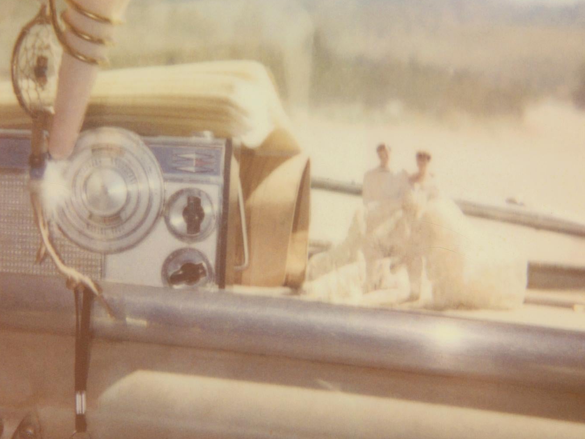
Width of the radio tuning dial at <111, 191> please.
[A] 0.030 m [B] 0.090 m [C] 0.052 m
[B] 0.090 m
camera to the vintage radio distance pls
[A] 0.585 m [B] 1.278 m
[A] 0.585 m
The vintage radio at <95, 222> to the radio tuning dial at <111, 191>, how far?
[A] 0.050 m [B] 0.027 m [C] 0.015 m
[B] 0.027 m
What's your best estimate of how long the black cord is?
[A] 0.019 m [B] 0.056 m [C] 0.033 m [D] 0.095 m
[D] 0.095 m
